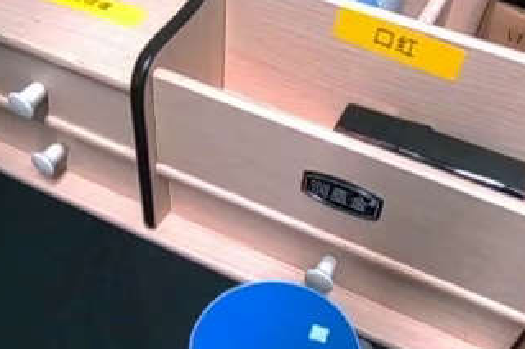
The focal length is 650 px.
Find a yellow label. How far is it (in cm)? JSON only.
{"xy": [373, 35], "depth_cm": 24.3}
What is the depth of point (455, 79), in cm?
23.9
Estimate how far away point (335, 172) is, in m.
0.22
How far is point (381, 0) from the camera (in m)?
0.25
